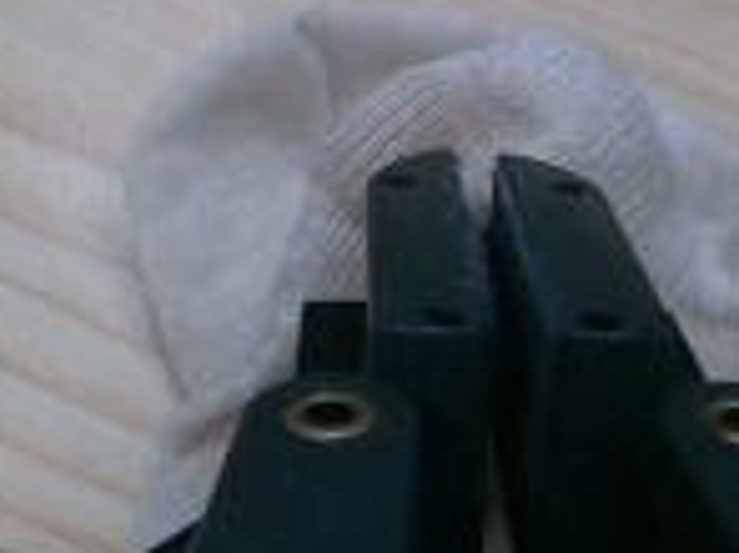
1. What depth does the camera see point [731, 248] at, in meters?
0.148 m
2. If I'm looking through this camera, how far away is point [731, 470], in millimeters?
68 mm
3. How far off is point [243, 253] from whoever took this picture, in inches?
6.0 in
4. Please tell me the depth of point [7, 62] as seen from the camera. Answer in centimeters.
17.6 cm
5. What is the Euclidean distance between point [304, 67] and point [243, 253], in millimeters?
34 mm
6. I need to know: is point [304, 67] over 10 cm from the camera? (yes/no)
Yes
